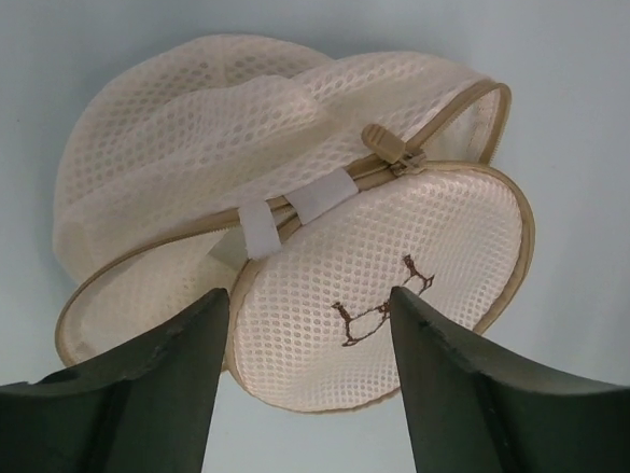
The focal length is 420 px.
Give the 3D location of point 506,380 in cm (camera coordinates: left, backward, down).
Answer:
(-3.1, -6.7, 2.3)

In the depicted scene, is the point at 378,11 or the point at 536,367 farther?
the point at 378,11

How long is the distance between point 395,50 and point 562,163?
0.107m

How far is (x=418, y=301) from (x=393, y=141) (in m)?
0.057

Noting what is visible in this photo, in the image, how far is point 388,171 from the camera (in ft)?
0.511

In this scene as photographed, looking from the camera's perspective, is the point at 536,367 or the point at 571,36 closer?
the point at 536,367

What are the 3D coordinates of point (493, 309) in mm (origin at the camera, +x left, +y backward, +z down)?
(-95, -224, 39)

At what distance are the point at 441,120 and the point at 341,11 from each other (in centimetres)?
6.1

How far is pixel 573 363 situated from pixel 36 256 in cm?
31.1

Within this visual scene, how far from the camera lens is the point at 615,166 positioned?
221 millimetres

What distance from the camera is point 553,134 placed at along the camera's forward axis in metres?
0.206

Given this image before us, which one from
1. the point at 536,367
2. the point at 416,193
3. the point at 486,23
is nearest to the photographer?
the point at 536,367

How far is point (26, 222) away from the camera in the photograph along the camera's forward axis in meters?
0.175

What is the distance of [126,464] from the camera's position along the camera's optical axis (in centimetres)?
6.9

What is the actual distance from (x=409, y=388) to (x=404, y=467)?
19.0 centimetres

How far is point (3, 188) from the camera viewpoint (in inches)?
6.68

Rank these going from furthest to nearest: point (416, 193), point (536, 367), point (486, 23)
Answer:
point (486, 23), point (416, 193), point (536, 367)

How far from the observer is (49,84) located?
16.0cm

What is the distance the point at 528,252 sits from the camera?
207mm

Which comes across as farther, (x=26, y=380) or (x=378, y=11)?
(x=26, y=380)

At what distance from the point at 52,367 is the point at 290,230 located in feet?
0.474

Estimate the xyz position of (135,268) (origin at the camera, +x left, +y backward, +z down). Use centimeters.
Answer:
(7.5, -17.3, 1.3)

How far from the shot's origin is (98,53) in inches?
6.25
